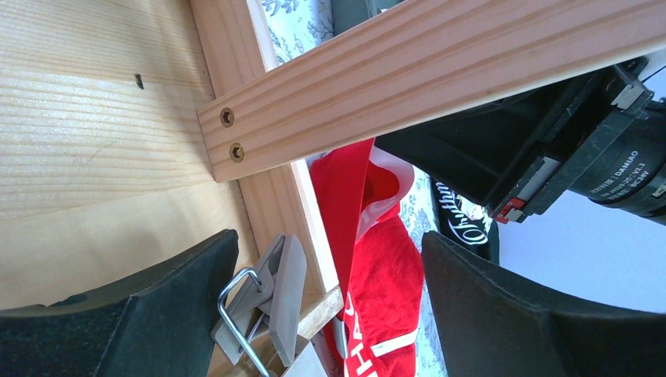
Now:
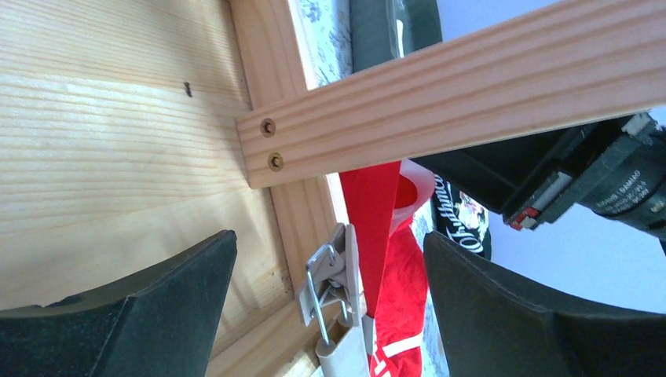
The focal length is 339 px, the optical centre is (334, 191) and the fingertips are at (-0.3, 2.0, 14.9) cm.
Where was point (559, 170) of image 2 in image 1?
[545, 155]
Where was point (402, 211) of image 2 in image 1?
[383, 203]
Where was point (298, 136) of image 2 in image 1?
[257, 123]
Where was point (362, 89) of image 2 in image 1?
[314, 67]
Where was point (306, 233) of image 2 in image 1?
[276, 227]
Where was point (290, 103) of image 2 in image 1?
[247, 89]
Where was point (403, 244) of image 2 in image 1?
[393, 238]
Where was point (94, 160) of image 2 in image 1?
[29, 154]
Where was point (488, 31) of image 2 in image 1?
out of view
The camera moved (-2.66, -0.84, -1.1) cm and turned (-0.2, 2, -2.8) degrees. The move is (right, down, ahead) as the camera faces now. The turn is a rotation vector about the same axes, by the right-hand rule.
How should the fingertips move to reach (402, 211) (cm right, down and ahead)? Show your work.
Match in image 1: (383, 203)
Lens distortion: small
With the camera's turn undone = (383, 203) rotated by (0.2, -2, 2.8) degrees = (370, 204)
Shift in x = 370 - 402 = -32 px
Pixels from centre = 370 - 334 = 36 px
Depth = (focal length × move right - pixels from centre × move ahead) / shift = (339 × (-2.66) - 36 × (-1.1)) / (-32) = (-901.74 - (-39.6)) / (-32) = -862.14 / (-32) = 26.9 cm
Right of the camera = (x - centre x) × depth / focal length = (402 - 334) × 26.9 / 339 = 5.4 cm
Down from the camera = (y - centre y) × depth / focal length = (211 - 191) × 26.9 / 339 = 1.6 cm
Offset = (right, down, depth) - fingertips = (5.4, 1.6, 26.9) - (-0.3, 2.0, 14.9) = (5.7, -0.4, 12.0) cm
Between the fingers? no
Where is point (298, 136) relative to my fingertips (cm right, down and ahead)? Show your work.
Match in image 1: (257, 123)
Lens distortion: small
With the camera's turn undone = (257, 123) rotated by (0.2, -2, 2.8) degrees = (248, 117)
Shift in x = 248 - 298 = -50 px
Pixels from centre = 248 - 334 = -86 px
Depth = (focal length × move right - pixels from centre × move ahead) / shift = (339 × (-2.66) - (-86) × (-1.1)) / (-50) = (-901.74 - 94.6) / (-50) = -996.34 / (-50) = 19.9 cm
Right of the camera = (x - centre x) × depth / focal length = (298 - 334) × 19.9 / 339 = -2.1 cm
Down from the camera = (y - centre y) × depth / focal length = (136 - 191) × 19.9 / 339 = -3.2 cm
Offset = (right, down, depth) - fingertips = (-2.1, -3.2, 19.9) - (-0.3, 2.0, 14.9) = (-1.8, -5.2, 5.0) cm
Between the fingers? no
